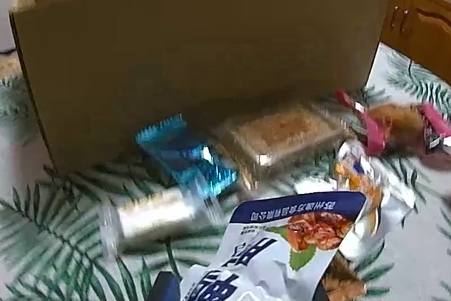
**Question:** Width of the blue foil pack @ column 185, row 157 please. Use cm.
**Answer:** 3.2 centimetres

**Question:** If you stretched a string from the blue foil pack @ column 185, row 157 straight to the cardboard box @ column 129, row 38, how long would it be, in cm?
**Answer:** 8.1 centimetres

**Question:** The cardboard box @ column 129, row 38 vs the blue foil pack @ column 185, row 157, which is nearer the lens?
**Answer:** the cardboard box

